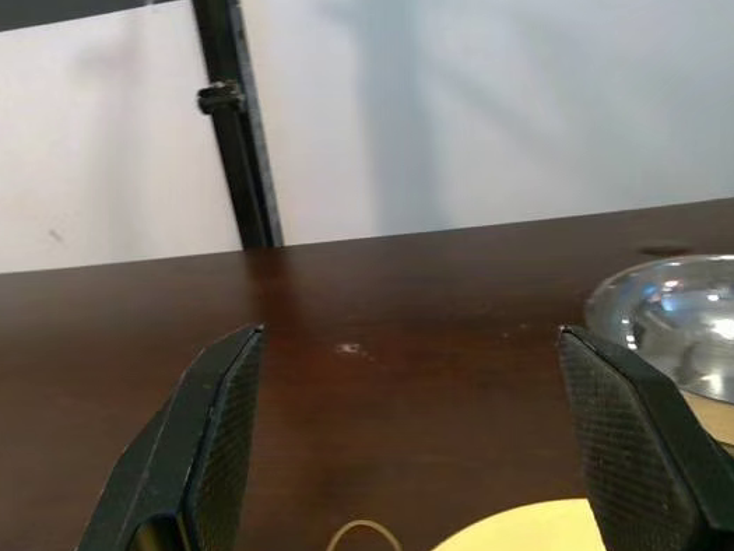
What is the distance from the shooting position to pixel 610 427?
0.089 metres

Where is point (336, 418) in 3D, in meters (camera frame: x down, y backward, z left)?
(0.092, -0.365, 0.020)

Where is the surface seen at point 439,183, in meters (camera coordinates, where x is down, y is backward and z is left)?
(-0.131, -0.809, -0.103)

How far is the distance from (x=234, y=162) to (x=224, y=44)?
0.469ft

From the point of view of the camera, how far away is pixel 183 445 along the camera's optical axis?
0.237ft

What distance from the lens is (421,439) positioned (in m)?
0.337

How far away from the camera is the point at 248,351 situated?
9.5 cm

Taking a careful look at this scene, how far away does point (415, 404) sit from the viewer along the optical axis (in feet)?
1.208

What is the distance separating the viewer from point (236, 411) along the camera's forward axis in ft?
0.281

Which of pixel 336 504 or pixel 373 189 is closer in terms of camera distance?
pixel 336 504

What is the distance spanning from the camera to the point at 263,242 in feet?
2.517

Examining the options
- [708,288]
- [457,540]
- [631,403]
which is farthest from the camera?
[708,288]

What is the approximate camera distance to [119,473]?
0.240 ft

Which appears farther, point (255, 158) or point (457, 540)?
point (255, 158)

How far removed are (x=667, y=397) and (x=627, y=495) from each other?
0.015 meters

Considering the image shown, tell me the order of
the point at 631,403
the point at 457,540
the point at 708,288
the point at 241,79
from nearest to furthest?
the point at 631,403 → the point at 457,540 → the point at 708,288 → the point at 241,79

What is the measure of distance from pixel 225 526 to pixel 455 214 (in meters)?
0.769

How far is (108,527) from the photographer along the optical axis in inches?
2.52

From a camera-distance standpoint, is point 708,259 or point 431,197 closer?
point 708,259

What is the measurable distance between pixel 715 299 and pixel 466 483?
0.178 metres

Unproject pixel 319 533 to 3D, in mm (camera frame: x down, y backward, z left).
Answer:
(127, -280, 24)

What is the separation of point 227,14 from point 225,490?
69.5 cm

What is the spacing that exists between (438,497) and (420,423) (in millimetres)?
62
